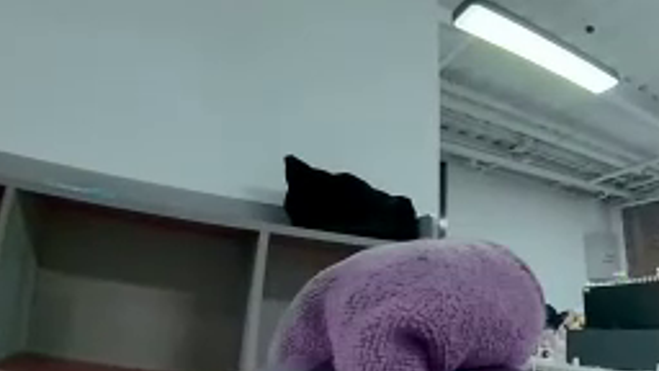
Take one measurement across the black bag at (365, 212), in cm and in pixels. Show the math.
Real size: about 21.2 cm
Opposite edges: (286, 188), (419, 230)
Apparent size = sqrt((419 - 286)^2 + (230 - 188)^2) = 139 px
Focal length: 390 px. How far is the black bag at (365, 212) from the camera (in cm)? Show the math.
Distance = focal length * real size / apparent size = 390 * 21.2 / 139 = 59.5 cm
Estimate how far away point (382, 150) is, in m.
0.739
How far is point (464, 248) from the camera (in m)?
0.104
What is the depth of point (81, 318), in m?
0.434
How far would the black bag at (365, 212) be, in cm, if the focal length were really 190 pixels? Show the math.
Distance = focal length * real size / apparent size = 190 * 21.2 / 139 = 29.0 cm
